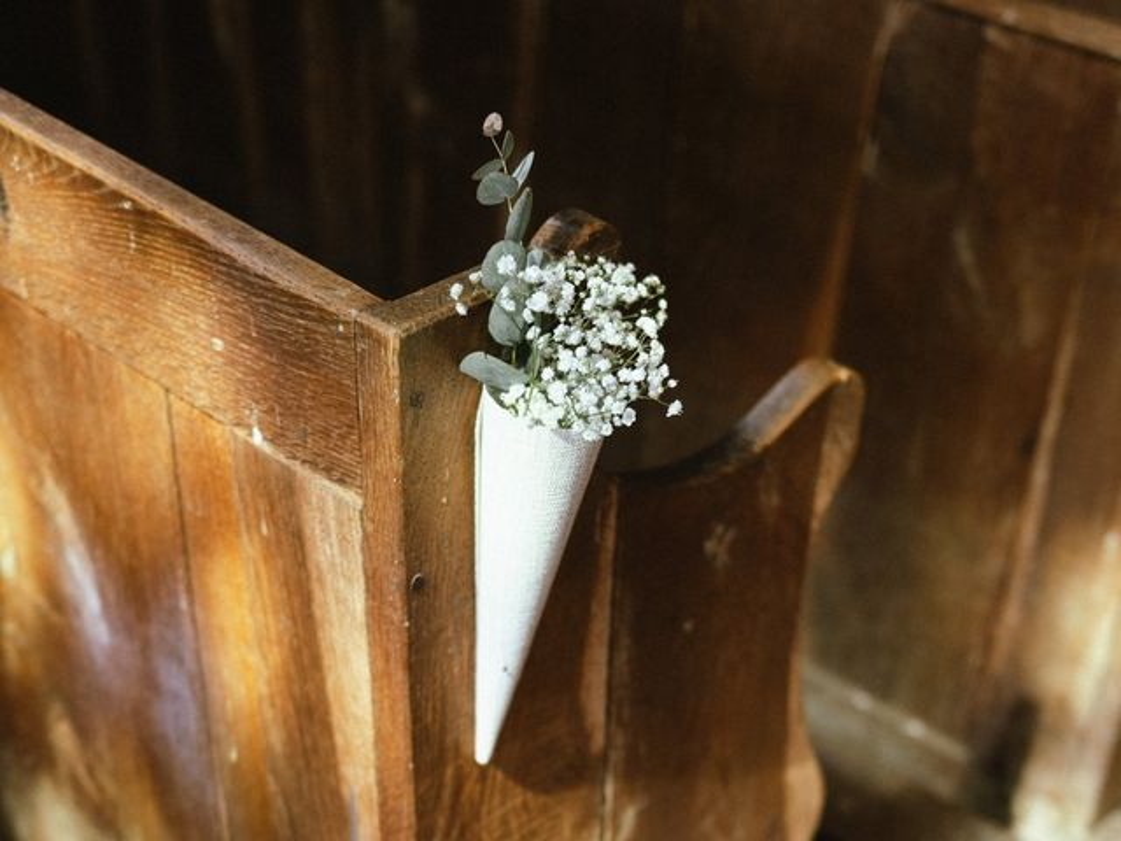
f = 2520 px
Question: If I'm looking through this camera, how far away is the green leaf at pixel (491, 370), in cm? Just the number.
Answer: 151

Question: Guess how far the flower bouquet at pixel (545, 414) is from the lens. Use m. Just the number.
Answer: 1.50

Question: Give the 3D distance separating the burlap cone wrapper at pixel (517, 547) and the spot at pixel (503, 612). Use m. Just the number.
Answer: 0.06

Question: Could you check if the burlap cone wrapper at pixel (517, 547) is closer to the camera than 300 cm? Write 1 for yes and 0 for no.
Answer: 1

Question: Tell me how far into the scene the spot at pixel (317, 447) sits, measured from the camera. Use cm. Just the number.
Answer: 159

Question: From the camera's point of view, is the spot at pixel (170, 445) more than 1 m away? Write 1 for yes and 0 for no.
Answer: 1

